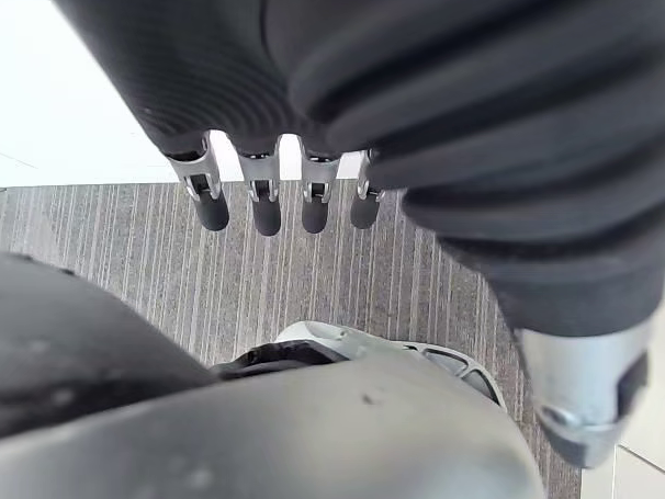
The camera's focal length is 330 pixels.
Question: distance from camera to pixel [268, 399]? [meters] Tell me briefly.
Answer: Around 0.065 m.

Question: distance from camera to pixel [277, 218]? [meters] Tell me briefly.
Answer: Around 0.190 m.

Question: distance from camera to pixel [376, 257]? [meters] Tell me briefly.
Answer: Around 0.564 m.

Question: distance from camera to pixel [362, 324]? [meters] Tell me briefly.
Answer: Around 0.555 m.

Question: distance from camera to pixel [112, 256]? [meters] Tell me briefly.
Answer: Around 0.694 m.

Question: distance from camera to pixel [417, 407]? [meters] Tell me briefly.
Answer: Around 0.099 m.

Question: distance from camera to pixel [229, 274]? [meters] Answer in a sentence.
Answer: I'd say 0.629 m.

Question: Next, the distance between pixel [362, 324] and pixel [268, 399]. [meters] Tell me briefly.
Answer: Just about 0.503 m.

